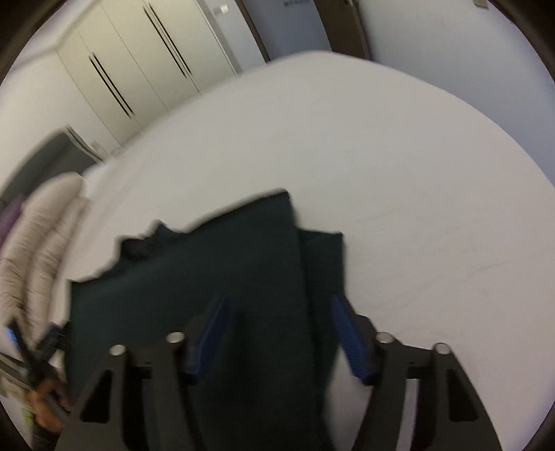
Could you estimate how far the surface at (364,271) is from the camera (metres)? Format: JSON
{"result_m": 0.139}
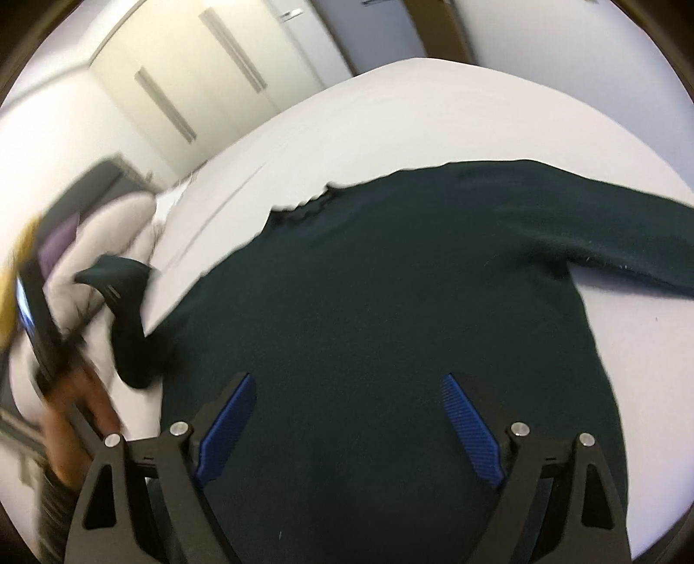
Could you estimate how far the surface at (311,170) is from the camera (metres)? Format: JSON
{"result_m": 0.446}
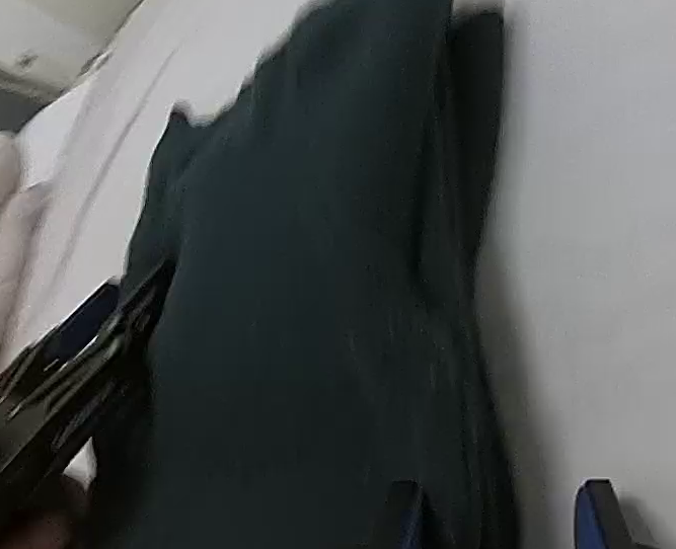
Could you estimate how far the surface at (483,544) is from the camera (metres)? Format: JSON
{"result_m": 0.119}
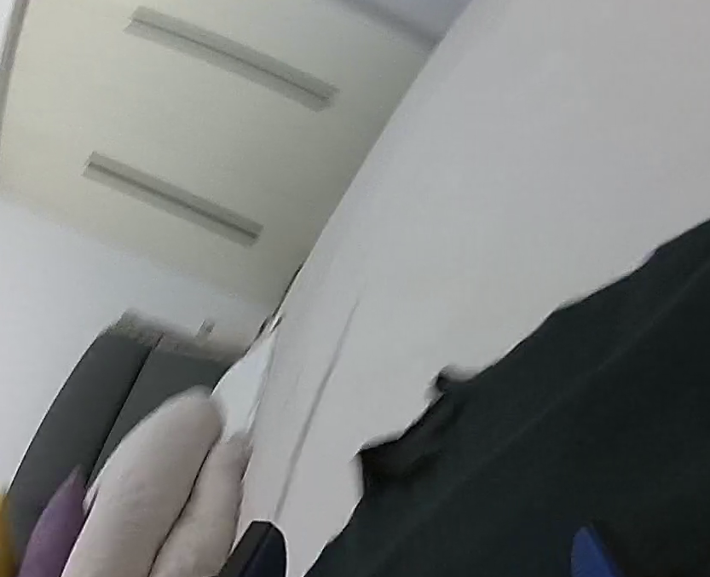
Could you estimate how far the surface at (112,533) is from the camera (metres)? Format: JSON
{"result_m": 0.796}
